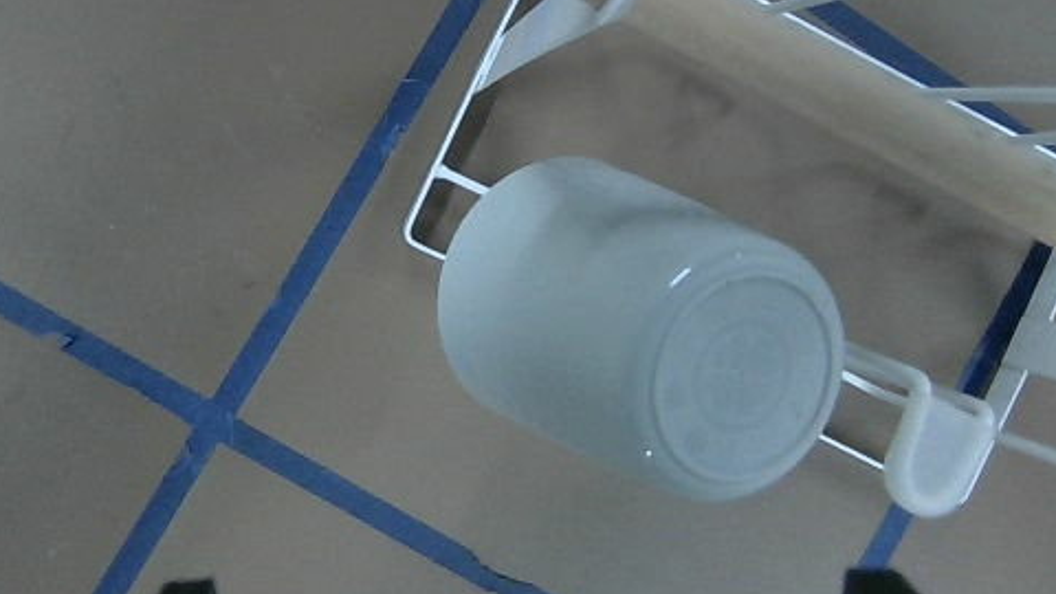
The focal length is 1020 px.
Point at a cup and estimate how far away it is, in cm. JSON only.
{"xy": [643, 328], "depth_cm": 20.4}
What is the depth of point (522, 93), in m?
0.361
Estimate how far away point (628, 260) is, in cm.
21.5
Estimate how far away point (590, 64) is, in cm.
36.2
